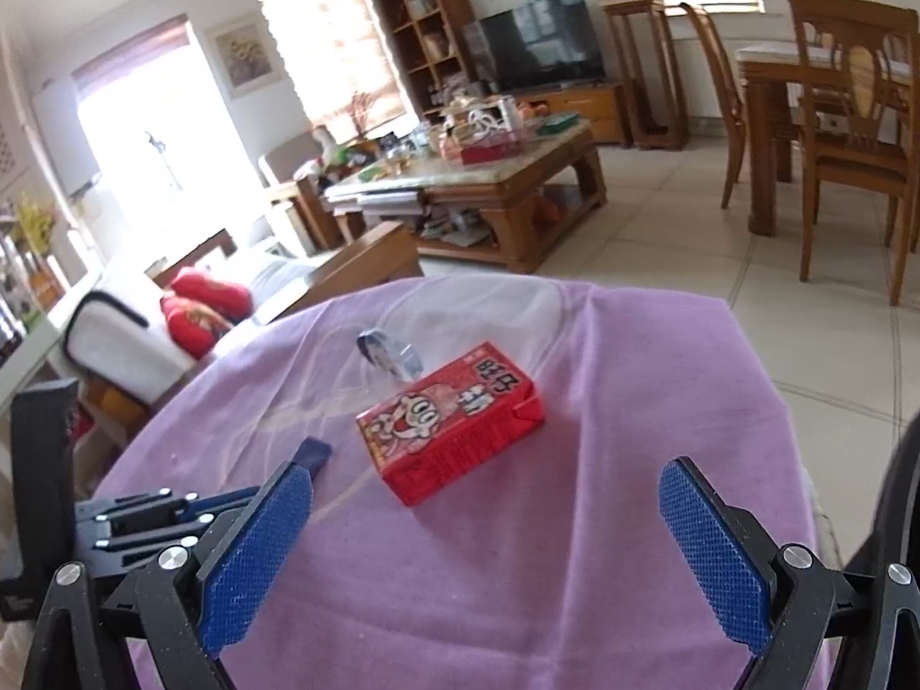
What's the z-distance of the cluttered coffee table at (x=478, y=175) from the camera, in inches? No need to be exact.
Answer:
64 in
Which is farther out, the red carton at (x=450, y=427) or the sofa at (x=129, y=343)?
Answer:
The sofa
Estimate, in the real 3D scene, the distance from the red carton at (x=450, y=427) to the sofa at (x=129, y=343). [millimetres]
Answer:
943 mm
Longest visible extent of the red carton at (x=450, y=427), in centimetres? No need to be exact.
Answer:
9 cm
